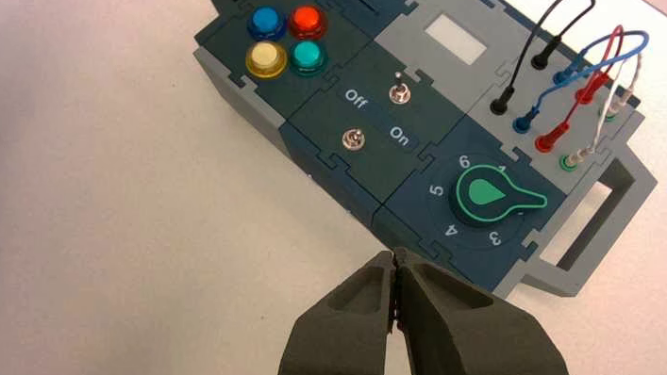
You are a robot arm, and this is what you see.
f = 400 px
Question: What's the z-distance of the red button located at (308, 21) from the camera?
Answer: Roughly 12.8 inches from the viewpoint.

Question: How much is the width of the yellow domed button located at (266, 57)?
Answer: Something like 1.2 inches.

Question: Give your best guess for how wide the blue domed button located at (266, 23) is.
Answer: Something like 1.1 inches.

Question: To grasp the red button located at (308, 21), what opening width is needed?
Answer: Maybe 1.1 inches.

